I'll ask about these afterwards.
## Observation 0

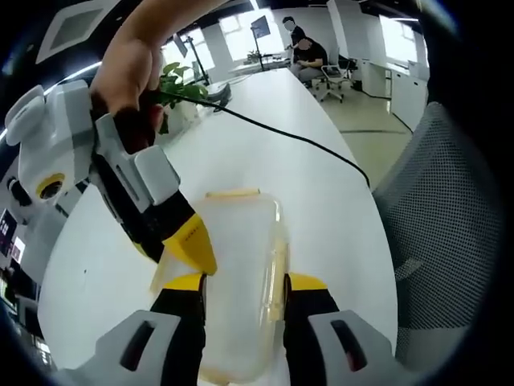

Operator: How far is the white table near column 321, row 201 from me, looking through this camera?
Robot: Estimated at 0.230 metres.
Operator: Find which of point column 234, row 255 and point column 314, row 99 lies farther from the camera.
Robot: I think point column 314, row 99.
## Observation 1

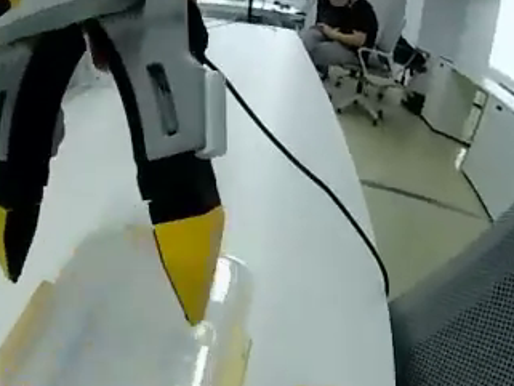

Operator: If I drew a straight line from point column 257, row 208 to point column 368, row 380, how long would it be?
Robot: ~0.203 metres
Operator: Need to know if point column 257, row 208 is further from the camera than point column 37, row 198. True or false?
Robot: True.
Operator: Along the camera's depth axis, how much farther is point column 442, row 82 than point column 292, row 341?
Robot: Close to 2.624 metres.
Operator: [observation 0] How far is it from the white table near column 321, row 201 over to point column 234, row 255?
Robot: Just about 0.142 metres.
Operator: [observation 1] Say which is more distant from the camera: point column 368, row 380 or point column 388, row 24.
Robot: Point column 388, row 24 is the farther one.
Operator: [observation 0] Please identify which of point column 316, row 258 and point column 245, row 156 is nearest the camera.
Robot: Point column 316, row 258 is closest.
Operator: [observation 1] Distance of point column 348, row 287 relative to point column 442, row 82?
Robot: approx 3.354 metres
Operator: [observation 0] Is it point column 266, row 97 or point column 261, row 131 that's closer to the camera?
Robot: Going with point column 261, row 131.
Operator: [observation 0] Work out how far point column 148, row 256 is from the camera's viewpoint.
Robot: It's about 0.141 metres away.
